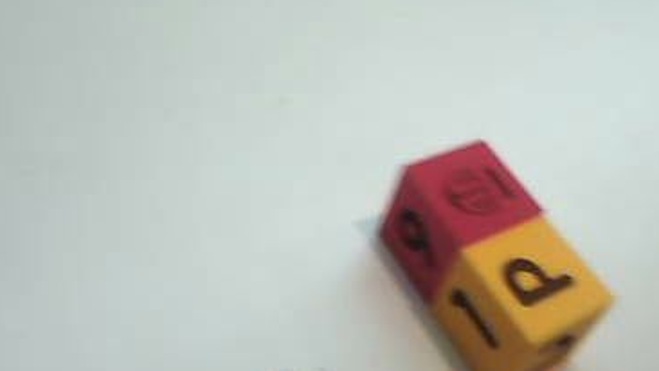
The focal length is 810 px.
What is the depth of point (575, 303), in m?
0.349
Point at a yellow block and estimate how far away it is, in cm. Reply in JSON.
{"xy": [519, 296], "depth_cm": 34.5}
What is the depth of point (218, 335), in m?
0.353
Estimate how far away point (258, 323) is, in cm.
36.2
